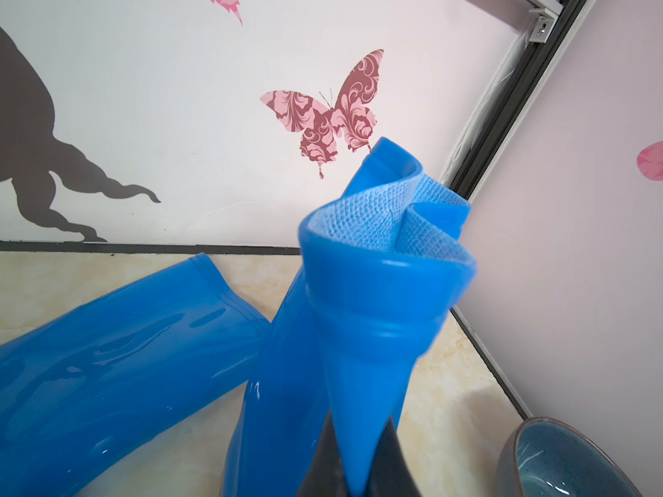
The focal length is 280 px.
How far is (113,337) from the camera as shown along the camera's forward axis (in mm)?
273

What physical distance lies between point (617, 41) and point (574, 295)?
0.326 m

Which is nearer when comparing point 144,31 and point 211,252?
point 144,31

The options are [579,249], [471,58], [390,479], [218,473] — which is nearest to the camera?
[390,479]

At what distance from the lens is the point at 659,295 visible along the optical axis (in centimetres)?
29.4

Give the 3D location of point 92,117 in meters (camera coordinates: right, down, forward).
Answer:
(-0.271, -0.141, 0.335)

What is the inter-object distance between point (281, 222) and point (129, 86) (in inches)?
9.73

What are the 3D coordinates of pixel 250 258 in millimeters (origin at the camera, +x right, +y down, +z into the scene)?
(-120, 13, 430)

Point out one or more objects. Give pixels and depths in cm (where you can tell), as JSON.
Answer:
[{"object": "fallen blue boot", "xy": [101, 365], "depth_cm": 25.3}, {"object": "upright blue boot", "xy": [364, 300]}]

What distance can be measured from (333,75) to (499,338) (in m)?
0.490

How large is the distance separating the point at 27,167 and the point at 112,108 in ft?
0.386

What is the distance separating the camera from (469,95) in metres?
0.449

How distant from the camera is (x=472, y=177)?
1.710 ft

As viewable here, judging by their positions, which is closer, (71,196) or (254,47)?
(254,47)

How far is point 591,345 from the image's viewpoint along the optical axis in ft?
1.160

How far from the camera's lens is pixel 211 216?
0.438 metres

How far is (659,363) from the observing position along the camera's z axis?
0.293 meters

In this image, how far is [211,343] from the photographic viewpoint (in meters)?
0.280
